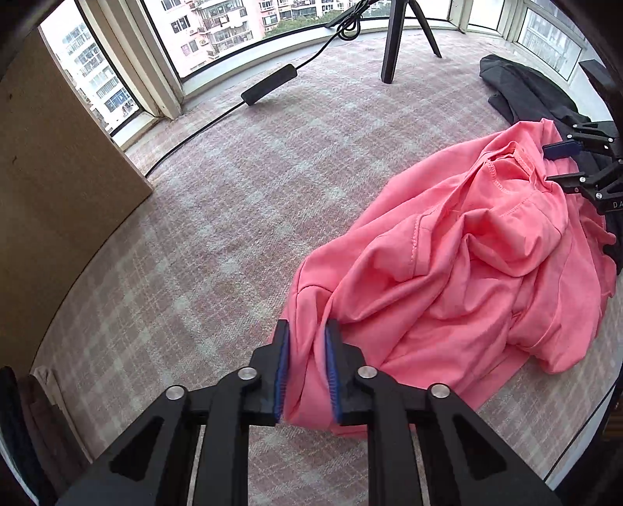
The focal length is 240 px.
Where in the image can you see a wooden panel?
[51,175]

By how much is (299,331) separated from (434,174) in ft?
0.445

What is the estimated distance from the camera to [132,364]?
150mm

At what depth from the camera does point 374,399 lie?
6.5cm

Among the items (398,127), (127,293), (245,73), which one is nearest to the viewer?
(127,293)

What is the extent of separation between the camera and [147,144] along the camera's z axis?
234mm

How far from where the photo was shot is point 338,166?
0.618ft

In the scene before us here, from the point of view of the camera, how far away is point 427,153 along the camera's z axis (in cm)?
18.7

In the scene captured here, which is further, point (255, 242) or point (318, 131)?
point (318, 131)

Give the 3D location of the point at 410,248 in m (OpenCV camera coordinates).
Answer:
(0.052, -0.007, 0.114)

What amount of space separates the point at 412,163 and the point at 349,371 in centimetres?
18.1

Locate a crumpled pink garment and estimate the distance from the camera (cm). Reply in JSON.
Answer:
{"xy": [467, 273], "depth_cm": 11.3}

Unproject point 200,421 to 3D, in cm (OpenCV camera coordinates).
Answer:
(-3.6, 5.3, 6.2)

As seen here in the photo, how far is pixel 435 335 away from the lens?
112 millimetres

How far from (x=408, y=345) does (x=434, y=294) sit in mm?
31

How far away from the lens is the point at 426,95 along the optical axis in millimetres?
219

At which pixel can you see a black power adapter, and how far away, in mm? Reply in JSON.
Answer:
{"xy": [269, 84], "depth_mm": 210}

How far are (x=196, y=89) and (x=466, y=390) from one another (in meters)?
0.428

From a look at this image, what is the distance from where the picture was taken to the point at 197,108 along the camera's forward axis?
0.801ft

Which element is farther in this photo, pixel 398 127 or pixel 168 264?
pixel 398 127
